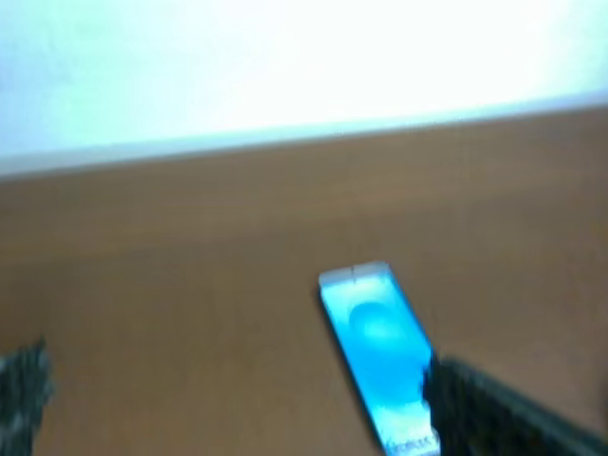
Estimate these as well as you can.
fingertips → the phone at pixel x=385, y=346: 11.5 inches
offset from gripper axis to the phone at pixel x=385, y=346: right by 4.8 inches, down by 6.9 inches
